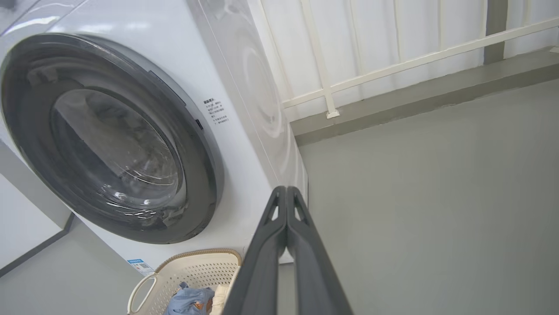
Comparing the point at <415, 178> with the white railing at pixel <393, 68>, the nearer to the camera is the point at <415, 178>.
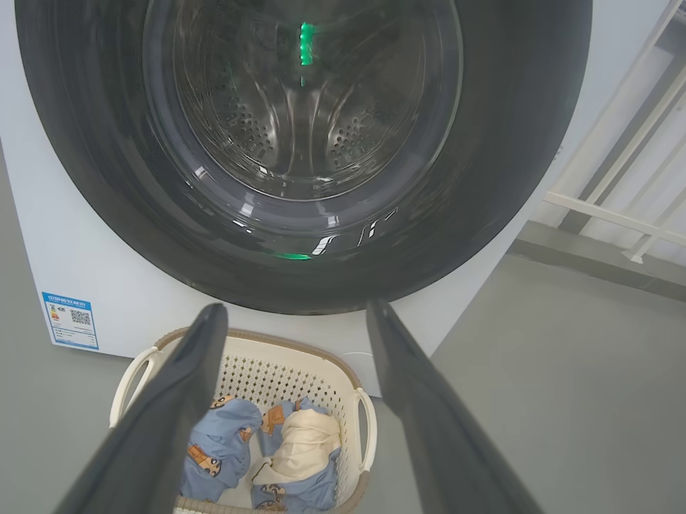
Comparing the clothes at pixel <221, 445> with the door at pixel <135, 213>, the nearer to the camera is the door.
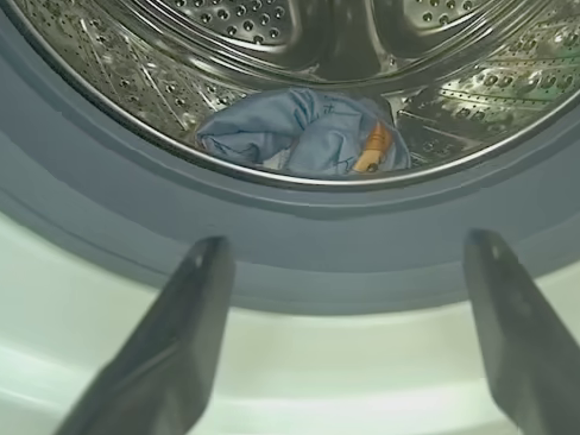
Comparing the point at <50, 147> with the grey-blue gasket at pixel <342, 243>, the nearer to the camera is the point at <50, 147>.
